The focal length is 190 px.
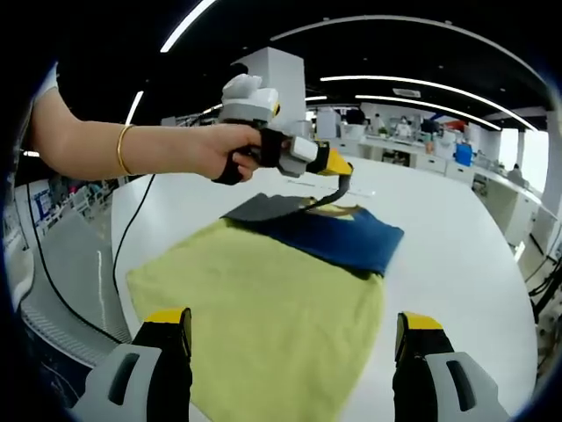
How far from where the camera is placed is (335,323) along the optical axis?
0.17m

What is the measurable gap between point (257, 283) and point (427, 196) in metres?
0.51

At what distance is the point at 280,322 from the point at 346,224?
219 millimetres

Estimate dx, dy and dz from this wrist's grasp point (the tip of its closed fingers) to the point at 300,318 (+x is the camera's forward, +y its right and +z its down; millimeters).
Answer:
(55, 0, 44)

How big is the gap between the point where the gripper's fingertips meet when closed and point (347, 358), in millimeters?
81

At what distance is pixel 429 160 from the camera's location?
1.62 m

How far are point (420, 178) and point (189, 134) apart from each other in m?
0.78

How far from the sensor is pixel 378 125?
14.857 ft

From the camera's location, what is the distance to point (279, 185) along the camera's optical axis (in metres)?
0.56

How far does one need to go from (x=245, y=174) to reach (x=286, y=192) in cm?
29.1

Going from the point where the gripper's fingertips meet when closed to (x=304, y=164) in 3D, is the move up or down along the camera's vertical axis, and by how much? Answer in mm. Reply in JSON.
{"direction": "up", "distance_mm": 125}

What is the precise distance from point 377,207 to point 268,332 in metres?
0.35

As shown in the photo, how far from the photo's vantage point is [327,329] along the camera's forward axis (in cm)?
16.9

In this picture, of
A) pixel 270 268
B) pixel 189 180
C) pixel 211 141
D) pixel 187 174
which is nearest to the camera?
pixel 211 141

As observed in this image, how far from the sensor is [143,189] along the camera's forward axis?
31.33 inches

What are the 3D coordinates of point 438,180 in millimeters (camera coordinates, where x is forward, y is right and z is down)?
(584, 623, -190)

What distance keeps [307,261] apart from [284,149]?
15.3 cm

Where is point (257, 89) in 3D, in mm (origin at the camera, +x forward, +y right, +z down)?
(180, -40, -166)

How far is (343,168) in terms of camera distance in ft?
0.75

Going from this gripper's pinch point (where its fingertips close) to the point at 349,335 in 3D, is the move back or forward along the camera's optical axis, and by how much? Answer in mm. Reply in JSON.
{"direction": "forward", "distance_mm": 31}

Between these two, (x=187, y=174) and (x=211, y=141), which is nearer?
(x=211, y=141)

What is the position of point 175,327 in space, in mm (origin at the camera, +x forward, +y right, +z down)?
(70, -57, 50)

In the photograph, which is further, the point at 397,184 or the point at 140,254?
the point at 397,184

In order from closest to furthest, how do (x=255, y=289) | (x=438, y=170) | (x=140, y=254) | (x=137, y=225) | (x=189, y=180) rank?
(x=255, y=289), (x=140, y=254), (x=137, y=225), (x=189, y=180), (x=438, y=170)

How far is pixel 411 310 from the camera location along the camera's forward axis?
0.550ft

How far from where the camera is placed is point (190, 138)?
15.4 cm
